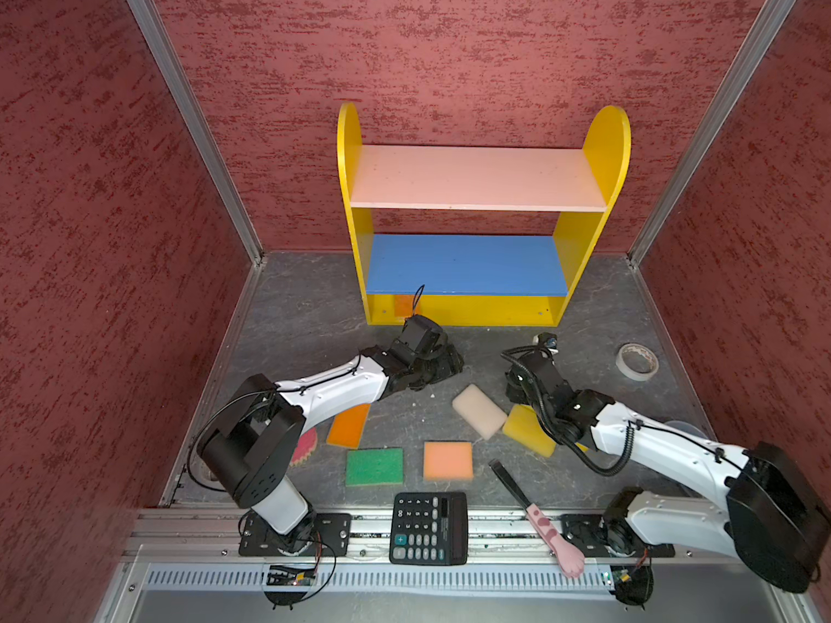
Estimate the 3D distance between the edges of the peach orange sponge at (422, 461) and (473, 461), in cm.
10.7
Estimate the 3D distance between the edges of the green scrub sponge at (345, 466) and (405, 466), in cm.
12.3
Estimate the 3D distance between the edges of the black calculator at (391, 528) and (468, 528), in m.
0.143
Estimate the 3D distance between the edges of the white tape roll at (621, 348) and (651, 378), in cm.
9.4
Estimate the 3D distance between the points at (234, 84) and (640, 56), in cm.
87.9
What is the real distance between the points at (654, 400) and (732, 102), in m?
0.697
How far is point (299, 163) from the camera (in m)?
1.031
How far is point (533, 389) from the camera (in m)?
0.648
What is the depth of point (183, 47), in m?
0.830
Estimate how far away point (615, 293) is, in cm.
115.4
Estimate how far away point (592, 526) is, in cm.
75.6
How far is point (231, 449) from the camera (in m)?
0.462
